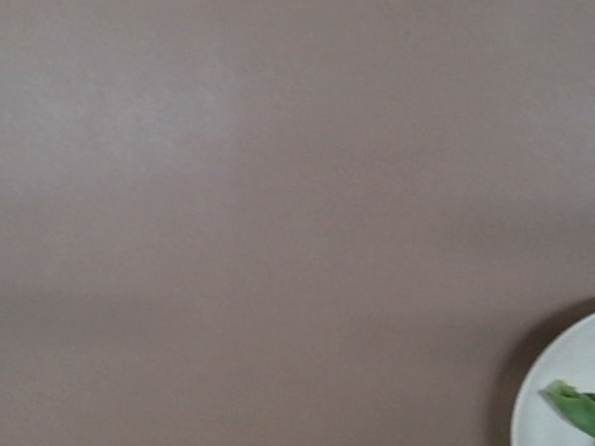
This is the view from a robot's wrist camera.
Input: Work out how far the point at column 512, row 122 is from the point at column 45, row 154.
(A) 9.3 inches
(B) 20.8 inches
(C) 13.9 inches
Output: (C) 13.9 inches
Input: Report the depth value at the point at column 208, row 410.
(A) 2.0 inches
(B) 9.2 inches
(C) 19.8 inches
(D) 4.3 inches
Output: (C) 19.8 inches
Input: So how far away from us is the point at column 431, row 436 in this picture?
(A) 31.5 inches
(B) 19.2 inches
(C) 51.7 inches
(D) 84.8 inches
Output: (B) 19.2 inches
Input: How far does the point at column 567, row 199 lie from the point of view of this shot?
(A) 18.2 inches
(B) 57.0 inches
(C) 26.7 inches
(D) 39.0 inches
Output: (A) 18.2 inches
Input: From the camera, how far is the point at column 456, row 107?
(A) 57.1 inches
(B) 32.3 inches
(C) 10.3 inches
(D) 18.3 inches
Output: (D) 18.3 inches
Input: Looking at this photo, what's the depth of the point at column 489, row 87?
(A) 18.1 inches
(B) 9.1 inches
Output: (A) 18.1 inches
